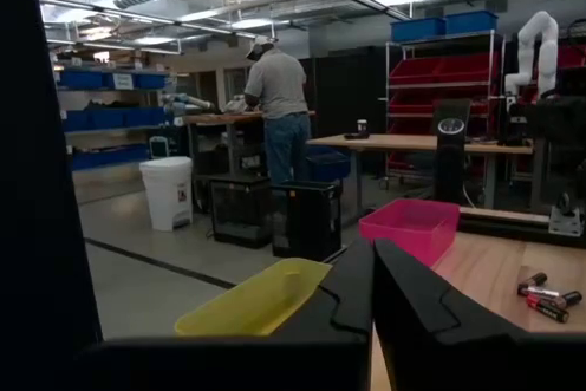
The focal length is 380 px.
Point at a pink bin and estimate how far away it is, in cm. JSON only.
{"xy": [415, 233], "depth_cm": 57.9}
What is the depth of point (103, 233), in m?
3.383
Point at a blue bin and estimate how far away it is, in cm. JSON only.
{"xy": [470, 21], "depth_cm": 367.0}
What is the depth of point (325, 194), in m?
2.592
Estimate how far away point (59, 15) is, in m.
5.014
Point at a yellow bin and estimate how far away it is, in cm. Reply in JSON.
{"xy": [252, 308], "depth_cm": 42.7}
